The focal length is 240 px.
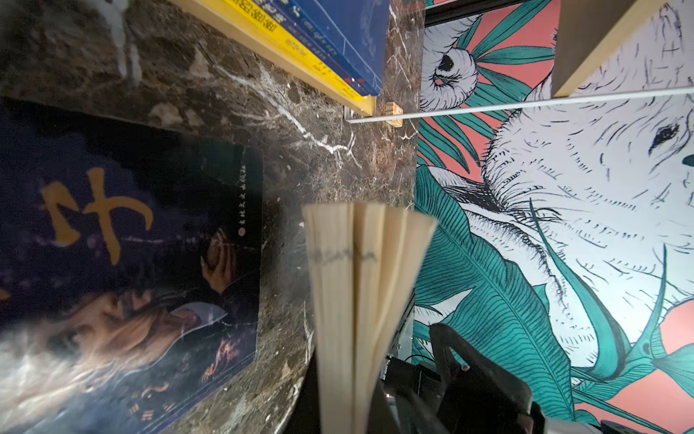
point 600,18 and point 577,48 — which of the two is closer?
point 600,18

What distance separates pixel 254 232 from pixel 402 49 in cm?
47.1

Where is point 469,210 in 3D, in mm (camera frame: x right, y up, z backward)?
(358, -2, -670)

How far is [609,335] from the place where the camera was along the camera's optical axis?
21.89 inches

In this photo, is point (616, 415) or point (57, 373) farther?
point (616, 415)

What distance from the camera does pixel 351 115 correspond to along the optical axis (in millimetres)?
311

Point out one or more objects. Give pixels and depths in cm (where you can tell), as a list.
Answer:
- portrait book (131, 263): 10.8 cm
- pages (360, 263)

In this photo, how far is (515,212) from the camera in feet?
2.031

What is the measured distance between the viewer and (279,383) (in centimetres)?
7.0

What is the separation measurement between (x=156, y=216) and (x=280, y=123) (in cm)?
11.9

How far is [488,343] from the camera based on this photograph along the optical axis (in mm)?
682

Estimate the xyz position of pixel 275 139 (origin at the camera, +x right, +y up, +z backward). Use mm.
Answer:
(-53, 54, -201)

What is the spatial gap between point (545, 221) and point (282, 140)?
2.216ft

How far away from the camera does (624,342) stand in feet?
1.789

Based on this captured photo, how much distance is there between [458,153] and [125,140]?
71.4 centimetres

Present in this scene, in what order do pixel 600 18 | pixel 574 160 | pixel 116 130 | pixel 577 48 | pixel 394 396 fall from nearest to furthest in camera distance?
pixel 394 396 < pixel 116 130 < pixel 600 18 < pixel 577 48 < pixel 574 160

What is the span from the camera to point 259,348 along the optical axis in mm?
204

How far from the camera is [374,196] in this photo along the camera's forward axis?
1.327 feet
